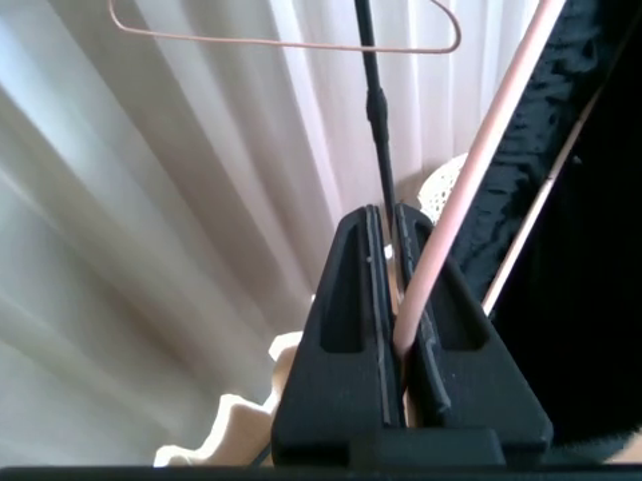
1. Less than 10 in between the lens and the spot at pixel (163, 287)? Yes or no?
No
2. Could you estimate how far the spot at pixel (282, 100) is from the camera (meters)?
0.899 m
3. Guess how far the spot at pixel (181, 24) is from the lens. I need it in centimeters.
70.4 cm
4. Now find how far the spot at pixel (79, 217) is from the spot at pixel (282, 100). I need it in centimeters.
43.5 cm
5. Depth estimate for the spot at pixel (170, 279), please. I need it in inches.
36.8 in
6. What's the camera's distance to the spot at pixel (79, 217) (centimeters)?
75.0 cm
